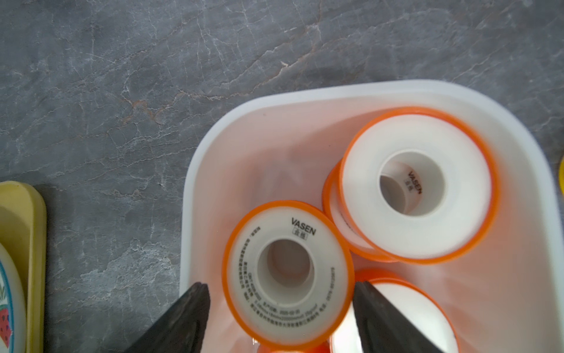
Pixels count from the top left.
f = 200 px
Operator: Does the white storage box near <296, 155> fall inside a 4 centimeters radius around the gripper's fingertips? Yes or no?
Robot: no
Operator: In this gripper-camera shot, is the orange-rimmed roll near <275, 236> positioned within 4 centimeters of the fingertips, measured point to point? Yes or no?
Robot: yes
